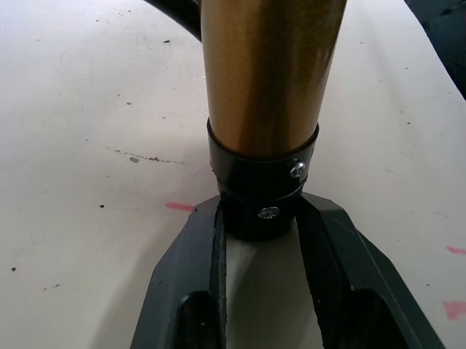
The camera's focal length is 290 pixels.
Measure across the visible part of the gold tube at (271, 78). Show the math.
Real span ≈ 2.7 cm
Edge pixels: (207, 78), (326, 78)
Span in pixels = 326 - 207 = 119 px
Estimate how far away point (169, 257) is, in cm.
6.7
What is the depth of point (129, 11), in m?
0.201
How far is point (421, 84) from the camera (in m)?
0.163
